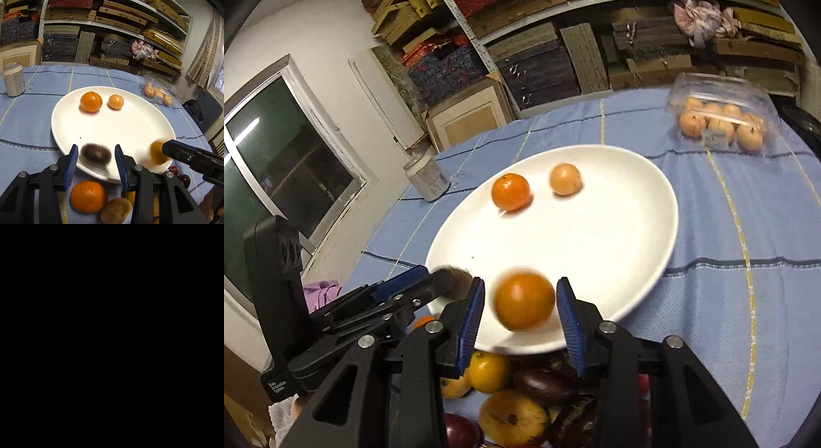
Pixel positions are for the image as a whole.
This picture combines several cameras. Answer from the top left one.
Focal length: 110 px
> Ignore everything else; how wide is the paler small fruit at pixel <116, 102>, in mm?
Approximately 40 millimeters
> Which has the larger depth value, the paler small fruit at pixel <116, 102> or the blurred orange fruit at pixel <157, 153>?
The paler small fruit
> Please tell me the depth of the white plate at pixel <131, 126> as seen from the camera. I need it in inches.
Approximately 9.4 inches
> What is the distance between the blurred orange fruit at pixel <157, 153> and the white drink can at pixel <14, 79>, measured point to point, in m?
Approximately 0.348 meters
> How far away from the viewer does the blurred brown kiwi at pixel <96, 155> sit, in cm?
Approximately 13.7 centimeters
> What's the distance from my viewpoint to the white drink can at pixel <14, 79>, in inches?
Approximately 8.3 inches
